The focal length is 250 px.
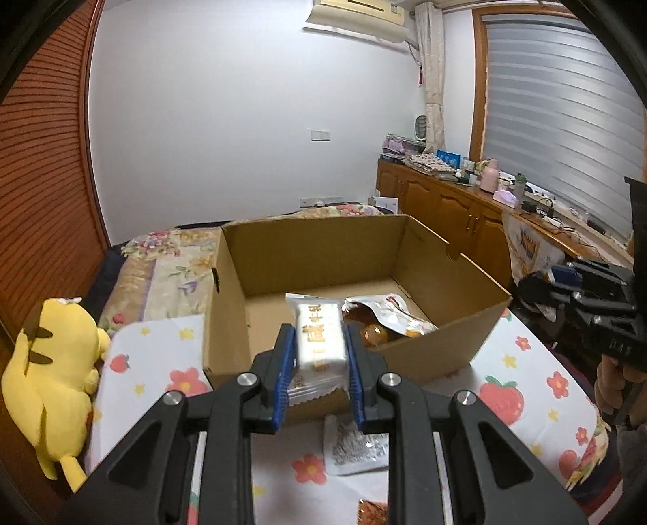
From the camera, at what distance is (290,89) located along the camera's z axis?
5.223 ft

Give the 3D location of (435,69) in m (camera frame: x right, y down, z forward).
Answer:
(0.945, -1.632, 1.461)

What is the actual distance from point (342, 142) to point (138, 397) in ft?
7.170

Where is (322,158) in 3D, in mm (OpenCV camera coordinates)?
(-8, -889, 2009)

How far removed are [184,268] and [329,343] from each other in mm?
979

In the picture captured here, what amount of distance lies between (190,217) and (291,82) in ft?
4.483

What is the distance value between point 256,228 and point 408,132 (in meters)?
2.364

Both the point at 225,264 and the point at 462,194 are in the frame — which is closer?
the point at 225,264

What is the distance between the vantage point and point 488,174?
1343 millimetres

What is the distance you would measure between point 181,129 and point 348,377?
2.011m

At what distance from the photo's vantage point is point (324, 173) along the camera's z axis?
209.0cm

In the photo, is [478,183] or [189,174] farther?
[189,174]

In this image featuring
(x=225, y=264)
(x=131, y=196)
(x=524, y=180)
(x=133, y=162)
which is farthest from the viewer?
(x=131, y=196)

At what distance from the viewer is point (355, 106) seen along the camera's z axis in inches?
72.32

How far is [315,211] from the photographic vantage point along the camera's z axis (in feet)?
4.557

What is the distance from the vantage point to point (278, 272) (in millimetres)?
380

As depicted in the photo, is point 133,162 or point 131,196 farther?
point 131,196

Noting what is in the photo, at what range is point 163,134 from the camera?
1.400m

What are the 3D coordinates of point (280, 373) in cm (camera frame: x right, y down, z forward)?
(-1.6, 4.0, 8.4)

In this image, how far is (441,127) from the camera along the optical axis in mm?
1731

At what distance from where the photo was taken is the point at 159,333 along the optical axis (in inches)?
11.69

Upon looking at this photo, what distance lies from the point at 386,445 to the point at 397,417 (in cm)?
17.4

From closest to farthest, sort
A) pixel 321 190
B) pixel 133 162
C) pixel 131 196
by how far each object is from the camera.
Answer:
pixel 133 162
pixel 131 196
pixel 321 190
